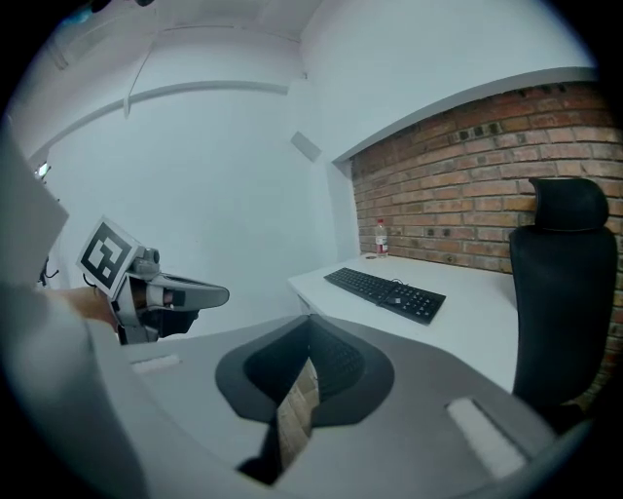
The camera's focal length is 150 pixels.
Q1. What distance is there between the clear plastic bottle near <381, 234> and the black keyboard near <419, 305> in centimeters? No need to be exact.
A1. 53

